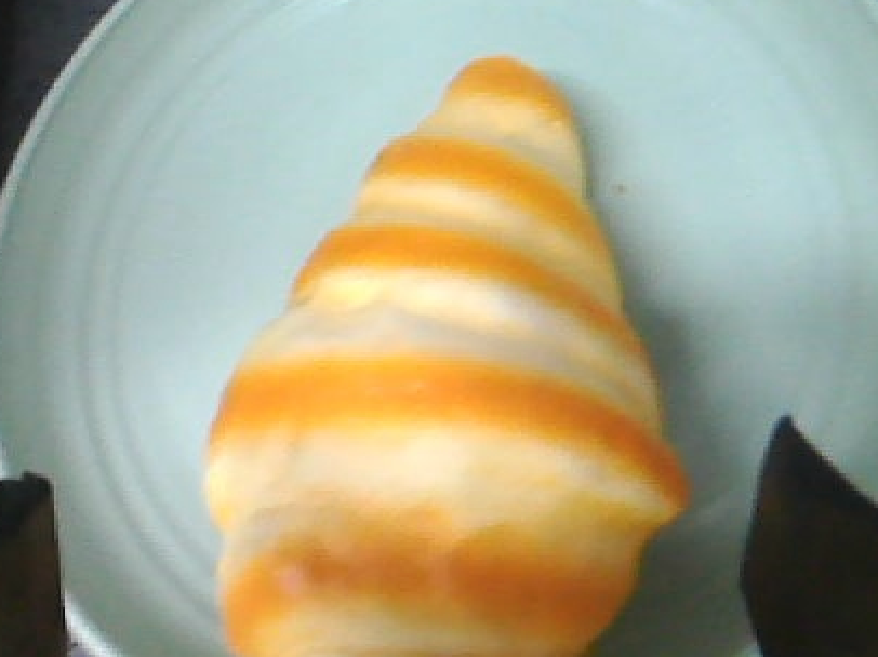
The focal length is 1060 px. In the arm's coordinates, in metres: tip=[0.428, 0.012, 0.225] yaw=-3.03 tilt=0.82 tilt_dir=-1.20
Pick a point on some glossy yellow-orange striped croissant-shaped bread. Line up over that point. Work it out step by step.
Glossy yellow-orange striped croissant-shaped bread: pixel (437, 457)
Where the gripper would land: (491, 601)
Gap right in the image ≈ -0.006 m
Gap up in the image ≈ 0.020 m
Image right, in the arm's axes = (cos(yaw), sin(yaw)) = (cos(-3.03), sin(-3.03)) = (-0.994, -0.111)
Image up, in the arm's axes = (-sin(yaw), cos(yaw)) = (0.111, -0.994)
Move = gap right * image right + gap up * image up = -0.006 * (-0.994, -0.111) + 0.020 * (0.111, -0.994) = (0.008, -0.019) m
Target = tip + move = (0.428, 0.012) + (0.008, -0.019) = (0.436, -0.007) m
Length of the move = sqrt(0.008^2 + (-0.019)^2) = 0.021 m
Already lined up (within 0.02 m)? 0.021 >= 0.02, so no
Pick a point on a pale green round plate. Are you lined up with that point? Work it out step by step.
Pale green round plate: pixel (775, 68)
Where the gripper would land: (491, 601)
Gap right in the image ≈ 0.059 m
Gap up in the image ≈ 0.109 m
Image right, in the arm's axes = (cos(yaw), sin(yaw)) = (cos(-3.03), sin(-3.03)) = (-0.994, -0.111)
Image up, in the arm's axes = (-sin(yaw), cos(yaw)) = (0.111, -0.994)
Move = gap right * image right + gap up * image up = 0.059 * (-0.994, -0.111) + 0.109 * (0.111, -0.994) = (-0.047, -0.115) m
Target = tip + move = (0.428, 0.012) + (-0.047, -0.115) = (0.381, -0.103) m
Length of the move = sqrt((-0.047)^2 + (-0.115)^2) = 0.124 m
Lined up (within 0.02 m)? 0.124 >= 0.02, so no
